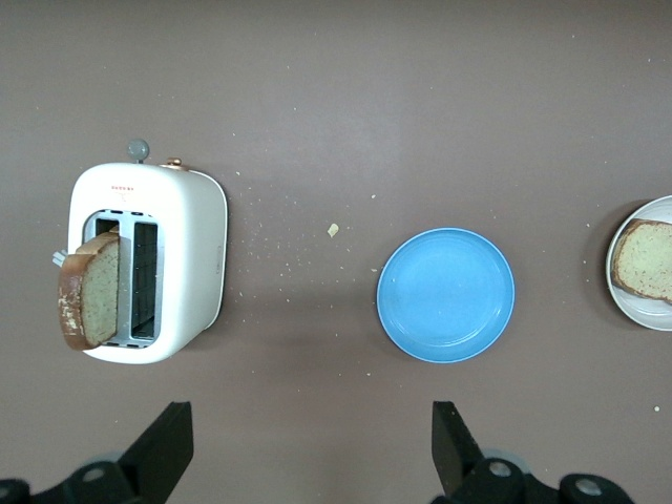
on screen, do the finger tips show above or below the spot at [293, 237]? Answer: below
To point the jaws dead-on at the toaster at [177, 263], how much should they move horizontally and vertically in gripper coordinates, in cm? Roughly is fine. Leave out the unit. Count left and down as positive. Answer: 16, -3
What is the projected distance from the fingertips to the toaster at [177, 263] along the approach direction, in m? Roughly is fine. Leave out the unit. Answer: 0.28
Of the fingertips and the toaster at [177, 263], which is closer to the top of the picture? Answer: the toaster at [177, 263]
